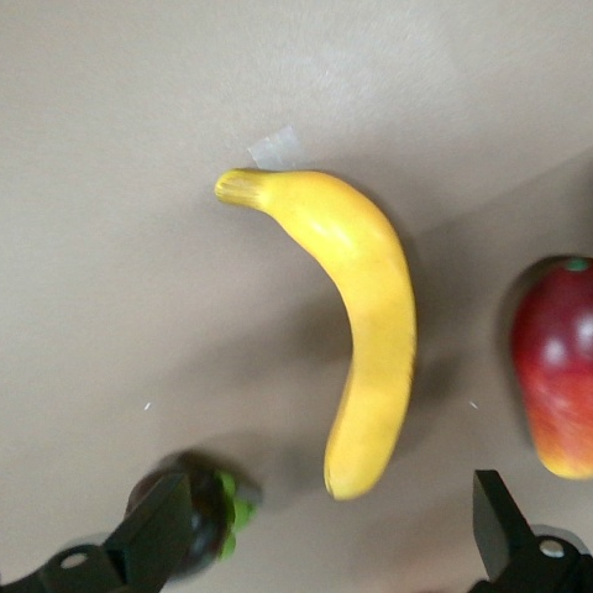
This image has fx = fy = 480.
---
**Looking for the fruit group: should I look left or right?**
Right

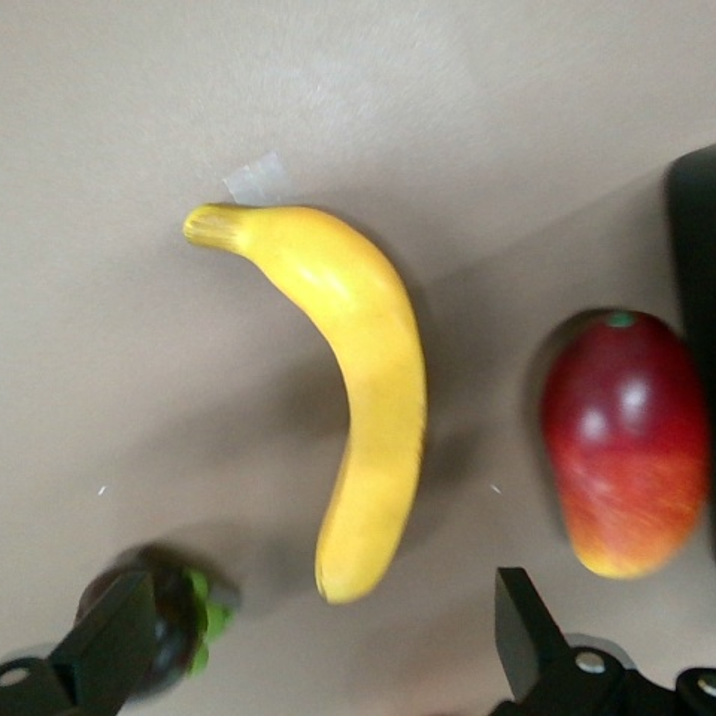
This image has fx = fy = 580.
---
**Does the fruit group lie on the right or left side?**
Right

